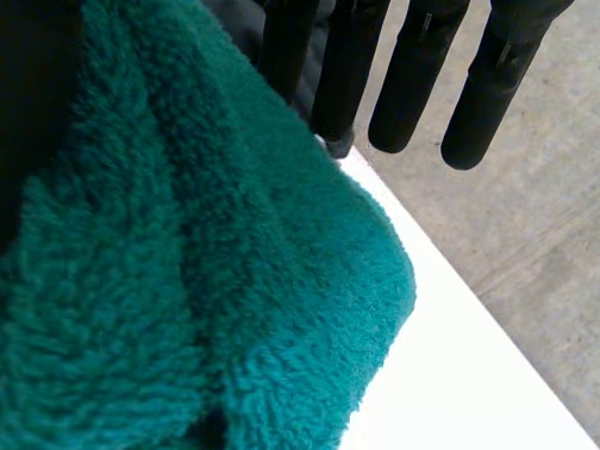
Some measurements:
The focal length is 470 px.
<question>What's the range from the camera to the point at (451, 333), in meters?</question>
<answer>I'd say 0.376 m.</answer>
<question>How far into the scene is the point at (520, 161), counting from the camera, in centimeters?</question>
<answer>Maybe 65.5 cm.</answer>
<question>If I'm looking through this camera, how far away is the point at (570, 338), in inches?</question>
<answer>23.4 in or so.</answer>
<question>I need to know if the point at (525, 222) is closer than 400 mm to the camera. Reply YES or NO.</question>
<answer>NO</answer>
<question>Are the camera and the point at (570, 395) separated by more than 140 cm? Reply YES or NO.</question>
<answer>NO</answer>
